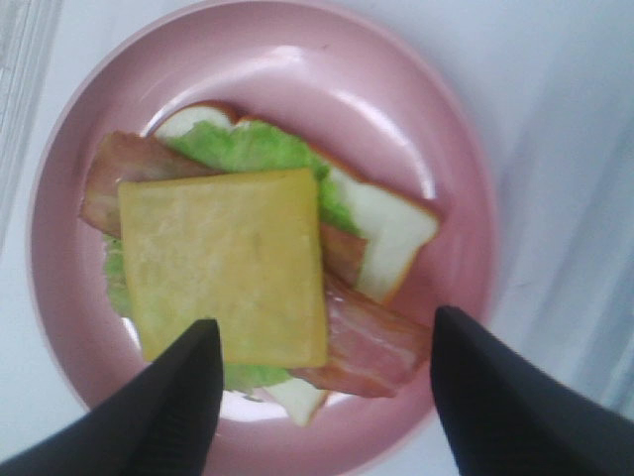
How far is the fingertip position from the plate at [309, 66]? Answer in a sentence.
The separation between the fingertips and the plate measures 139mm.
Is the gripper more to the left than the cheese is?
nope
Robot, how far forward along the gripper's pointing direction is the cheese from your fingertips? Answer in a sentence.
To be level with the cheese, the gripper must still advance 84mm.
